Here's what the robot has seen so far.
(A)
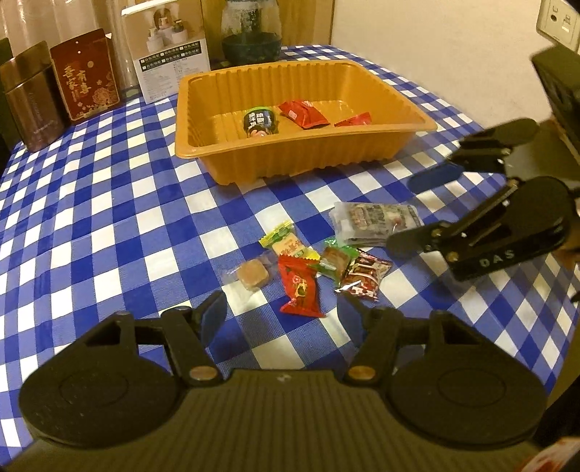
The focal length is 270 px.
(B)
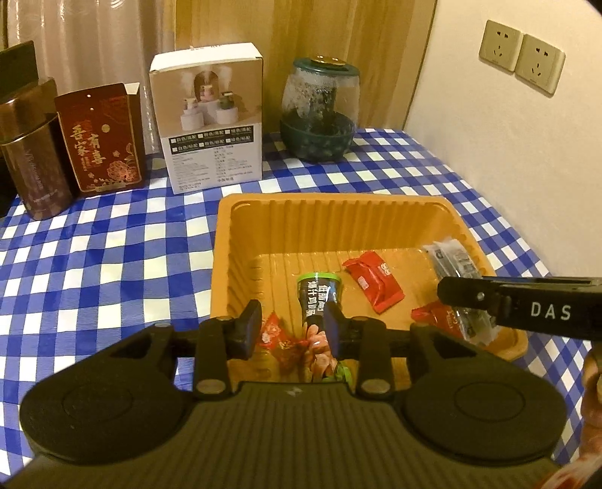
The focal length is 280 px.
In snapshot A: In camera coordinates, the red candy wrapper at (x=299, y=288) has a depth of 188 millimetres.
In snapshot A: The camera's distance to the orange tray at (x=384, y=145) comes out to 274 millimetres.
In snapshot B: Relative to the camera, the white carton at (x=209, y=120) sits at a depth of 311 millimetres.
